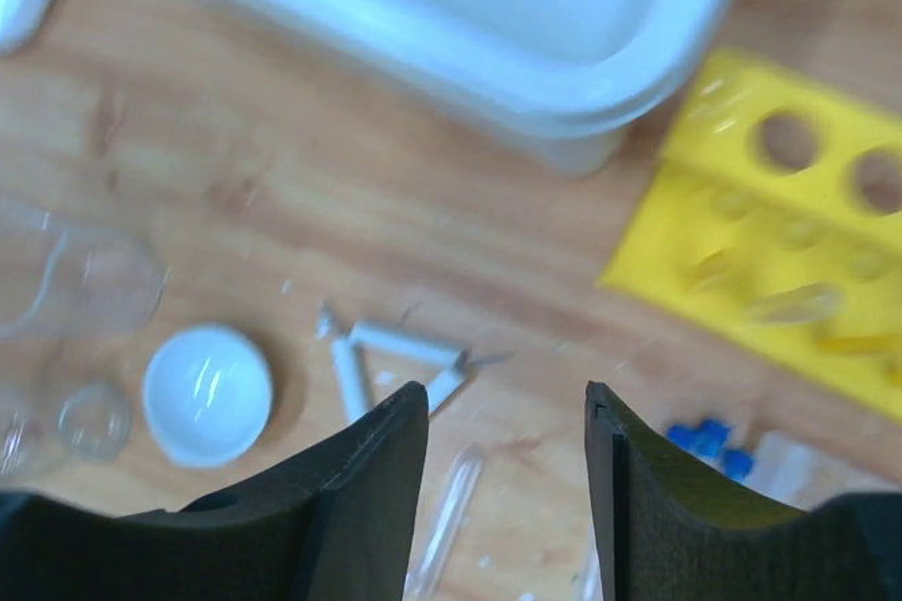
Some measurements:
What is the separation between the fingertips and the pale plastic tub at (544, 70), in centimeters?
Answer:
8 centimeters.
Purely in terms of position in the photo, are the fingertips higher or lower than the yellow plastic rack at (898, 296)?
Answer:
Lower.
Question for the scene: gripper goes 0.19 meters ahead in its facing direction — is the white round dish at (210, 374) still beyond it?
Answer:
Nope.
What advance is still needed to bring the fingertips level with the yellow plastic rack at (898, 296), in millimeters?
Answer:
88 millimeters.
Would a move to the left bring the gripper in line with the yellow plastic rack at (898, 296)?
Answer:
Nope.
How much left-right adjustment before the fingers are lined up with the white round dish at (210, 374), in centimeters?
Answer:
Left 15 centimeters.
